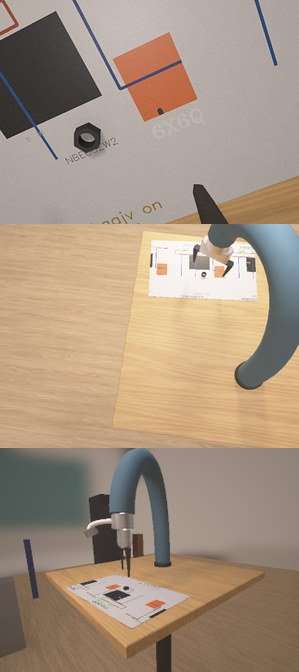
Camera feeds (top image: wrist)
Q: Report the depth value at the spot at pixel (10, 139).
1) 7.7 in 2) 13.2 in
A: 1) 7.7 in
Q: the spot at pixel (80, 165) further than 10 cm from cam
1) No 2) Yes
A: 2) Yes
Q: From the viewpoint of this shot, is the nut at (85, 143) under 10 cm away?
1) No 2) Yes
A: 1) No
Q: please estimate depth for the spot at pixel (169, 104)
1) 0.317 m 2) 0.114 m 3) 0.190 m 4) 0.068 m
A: 3) 0.190 m
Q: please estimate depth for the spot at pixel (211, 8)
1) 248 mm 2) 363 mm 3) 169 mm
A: 3) 169 mm
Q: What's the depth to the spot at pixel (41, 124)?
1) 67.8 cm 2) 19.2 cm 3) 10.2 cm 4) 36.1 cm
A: 2) 19.2 cm
